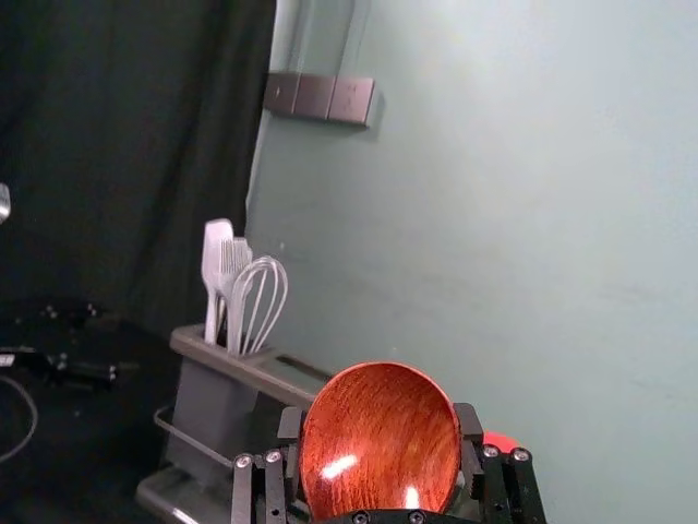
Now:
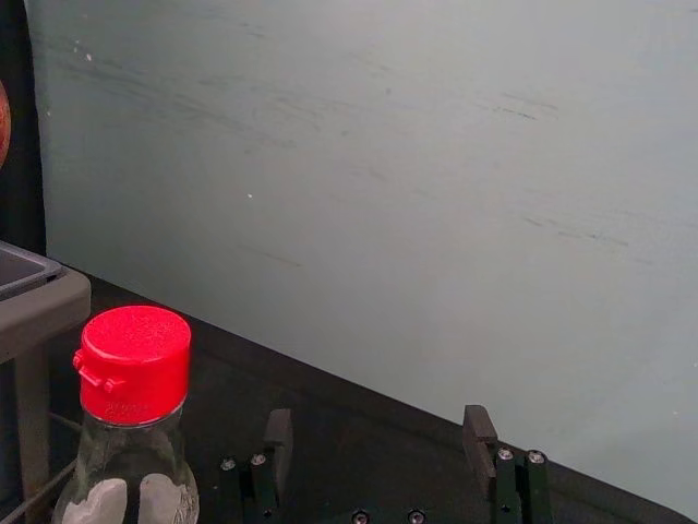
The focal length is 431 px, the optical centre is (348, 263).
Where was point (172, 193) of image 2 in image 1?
[330, 345]
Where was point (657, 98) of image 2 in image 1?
out of view
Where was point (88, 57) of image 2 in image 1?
[282, 245]
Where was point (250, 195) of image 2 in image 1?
[395, 350]
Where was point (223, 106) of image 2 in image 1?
[379, 283]
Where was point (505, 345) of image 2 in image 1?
[628, 497]
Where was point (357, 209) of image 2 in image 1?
[484, 365]
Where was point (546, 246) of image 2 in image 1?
[656, 405]
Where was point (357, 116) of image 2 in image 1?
[485, 294]
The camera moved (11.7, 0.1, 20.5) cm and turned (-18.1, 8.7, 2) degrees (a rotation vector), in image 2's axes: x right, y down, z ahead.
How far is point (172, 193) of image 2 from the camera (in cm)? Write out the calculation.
In image 1: (330, 345)
Lens distortion: small
Without the rotation = (330, 345) rotated by (18.1, -8.7, -2) degrees = (264, 209)
Shift in x = 264 − 172 = 92 px
Pixels from centre = 264 − 348 = -84 px
Depth = (focal length × move right − pixels from centre × move ahead) / shift = (431 × 11.7 − (-84) × 20.5) / 92 = (5042.7 − (-1722)) / 92 = 6764.7 / 92 = 73.5 cm
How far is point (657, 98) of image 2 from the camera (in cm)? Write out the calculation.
In image 1: out of view, so can't triangulate
Estimated depth ≈ 49.6 cm
